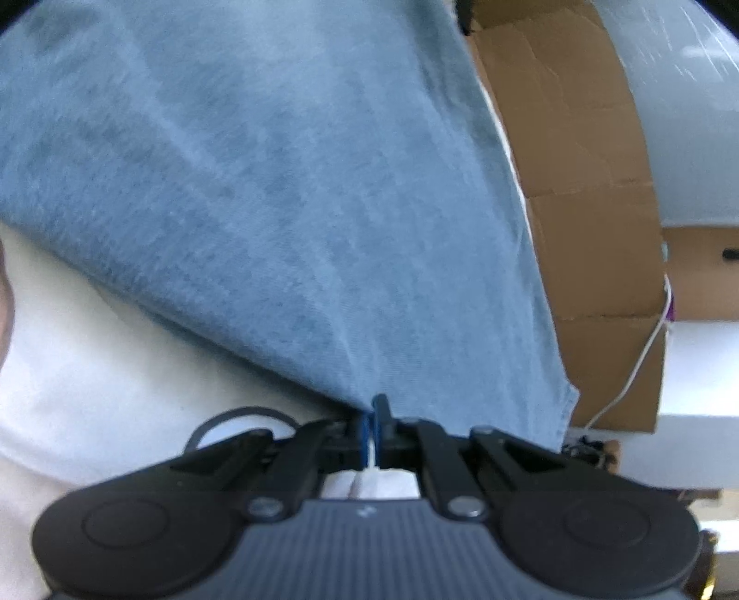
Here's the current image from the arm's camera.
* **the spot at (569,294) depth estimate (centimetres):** 51
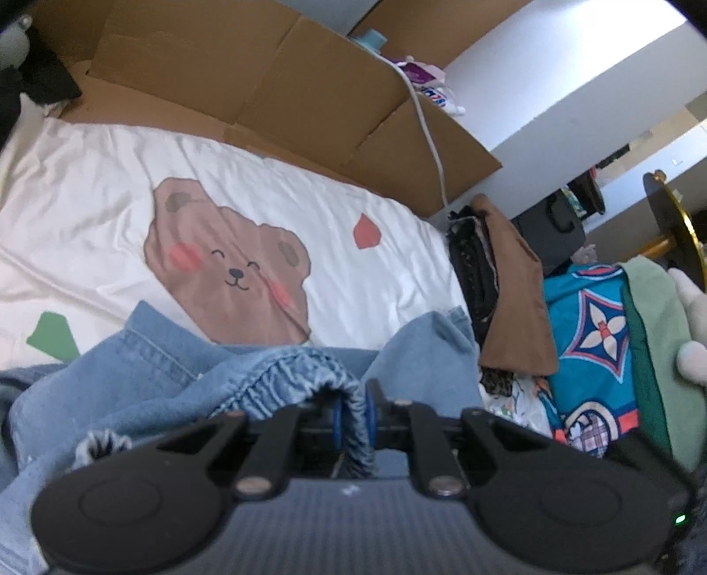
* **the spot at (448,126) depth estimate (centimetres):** 48
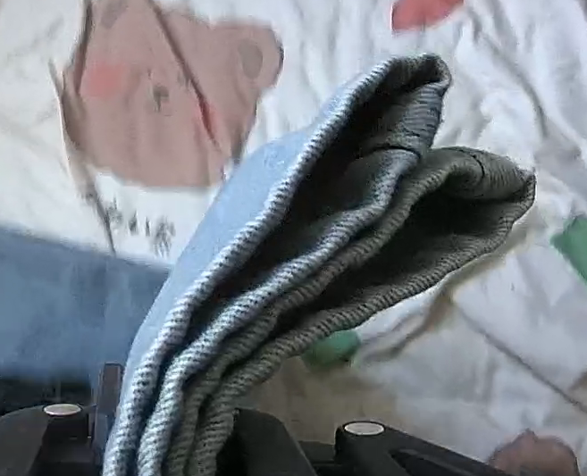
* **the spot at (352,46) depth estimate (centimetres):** 54
